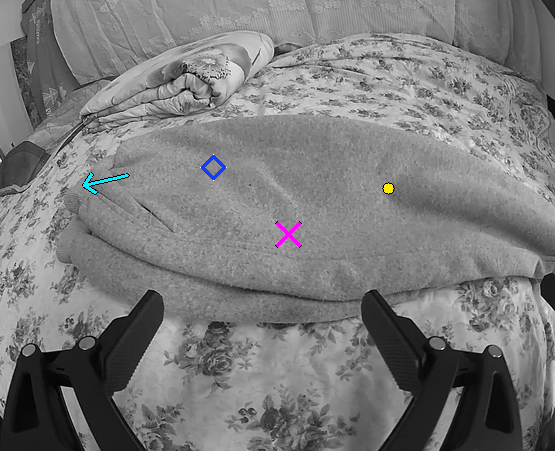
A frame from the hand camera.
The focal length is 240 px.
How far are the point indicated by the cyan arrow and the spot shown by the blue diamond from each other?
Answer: about 12 centimetres
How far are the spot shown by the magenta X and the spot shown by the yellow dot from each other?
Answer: about 10 centimetres
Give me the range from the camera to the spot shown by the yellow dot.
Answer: about 19 centimetres
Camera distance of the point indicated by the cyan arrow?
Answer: about 16 centimetres
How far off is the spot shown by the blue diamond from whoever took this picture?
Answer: about 21 centimetres
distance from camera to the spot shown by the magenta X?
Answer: about 17 centimetres
